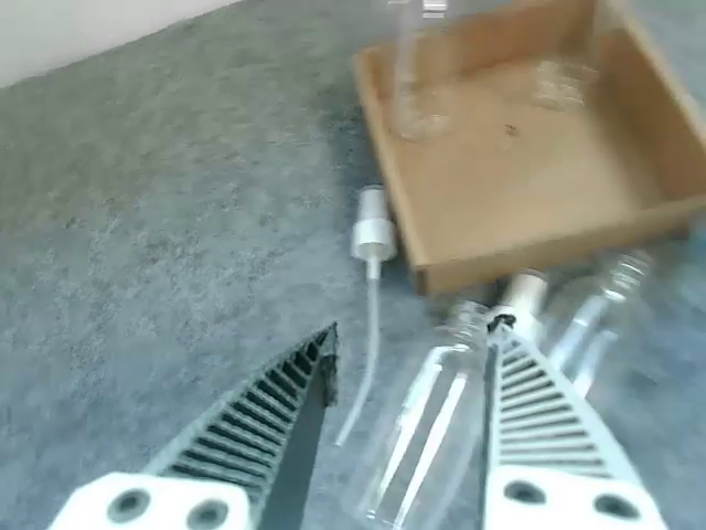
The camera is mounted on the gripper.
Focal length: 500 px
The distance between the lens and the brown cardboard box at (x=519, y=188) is 0.290 m.
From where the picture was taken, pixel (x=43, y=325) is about 0.310 m away.
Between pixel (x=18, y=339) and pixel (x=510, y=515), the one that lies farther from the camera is pixel (x=18, y=339).
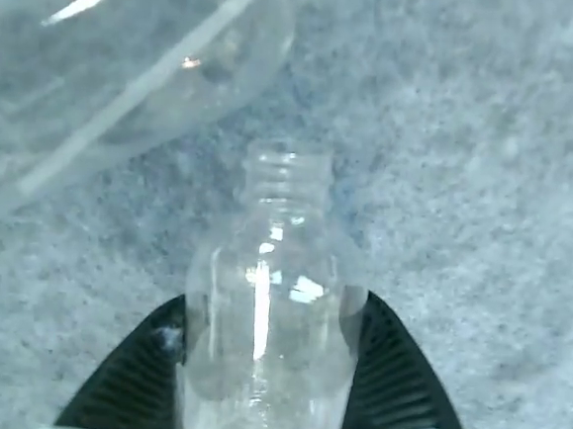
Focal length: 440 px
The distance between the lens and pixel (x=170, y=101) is 0.106 m.
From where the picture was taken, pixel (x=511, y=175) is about 0.110 m away.
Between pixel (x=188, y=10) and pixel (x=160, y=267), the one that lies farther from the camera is pixel (x=160, y=267).
